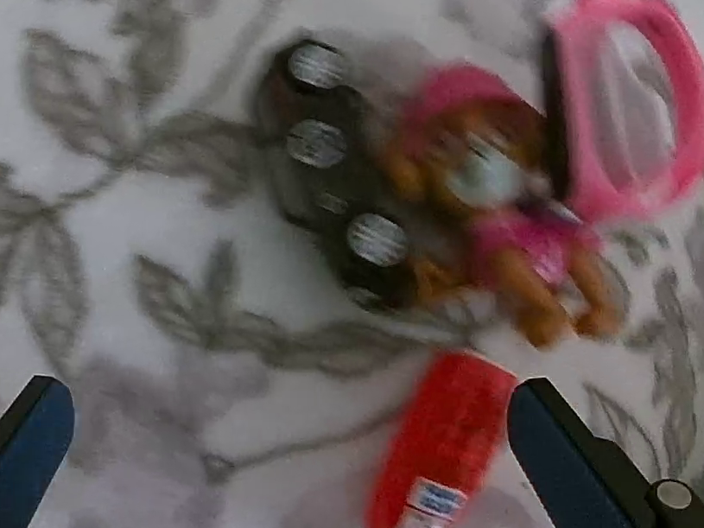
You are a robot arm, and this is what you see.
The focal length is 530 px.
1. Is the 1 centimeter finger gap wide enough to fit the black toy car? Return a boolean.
False
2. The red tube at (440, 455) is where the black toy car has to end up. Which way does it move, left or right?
right
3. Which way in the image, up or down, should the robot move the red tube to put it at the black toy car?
up
